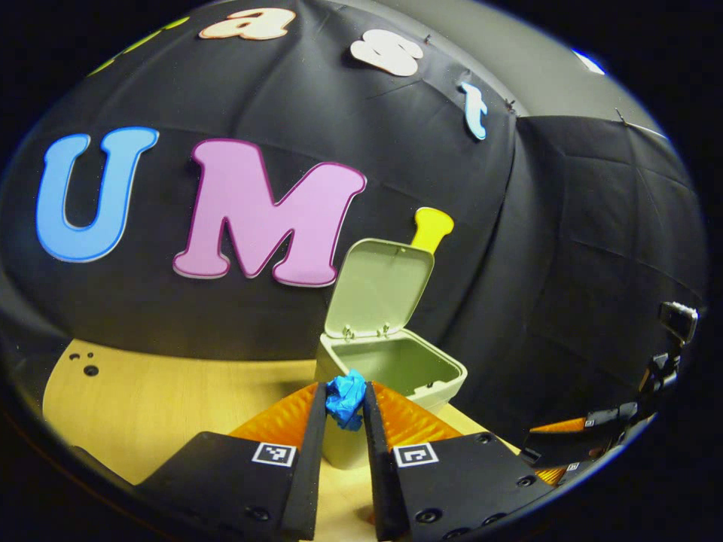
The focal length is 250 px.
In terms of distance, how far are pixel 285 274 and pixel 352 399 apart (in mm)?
397

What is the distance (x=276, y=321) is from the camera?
522 millimetres

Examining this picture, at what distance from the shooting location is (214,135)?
12.13 inches

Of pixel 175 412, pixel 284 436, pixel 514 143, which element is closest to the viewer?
pixel 284 436

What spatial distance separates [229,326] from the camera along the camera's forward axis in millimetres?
469

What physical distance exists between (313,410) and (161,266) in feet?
1.434

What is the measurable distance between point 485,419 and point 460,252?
2.533 ft

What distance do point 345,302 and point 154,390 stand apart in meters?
0.501

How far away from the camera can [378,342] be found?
43.7 cm

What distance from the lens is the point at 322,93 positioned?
37.7 centimetres

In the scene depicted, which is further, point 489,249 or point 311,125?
point 489,249

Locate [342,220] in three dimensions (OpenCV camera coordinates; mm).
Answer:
(-40, -123, 502)

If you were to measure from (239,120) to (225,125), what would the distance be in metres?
0.029

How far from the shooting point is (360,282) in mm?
371

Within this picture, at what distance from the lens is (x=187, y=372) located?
16.97 inches

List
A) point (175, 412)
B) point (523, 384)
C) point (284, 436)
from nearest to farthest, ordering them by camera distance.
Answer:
point (284, 436)
point (175, 412)
point (523, 384)

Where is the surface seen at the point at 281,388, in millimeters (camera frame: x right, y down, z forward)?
(-191, 331, 504)

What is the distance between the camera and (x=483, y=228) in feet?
2.655

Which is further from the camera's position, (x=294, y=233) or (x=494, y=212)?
(x=494, y=212)

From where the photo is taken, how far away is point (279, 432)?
0.074m

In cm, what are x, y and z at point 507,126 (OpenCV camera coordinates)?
(67.9, -73.3, 74.7)

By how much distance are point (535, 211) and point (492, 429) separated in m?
1.018
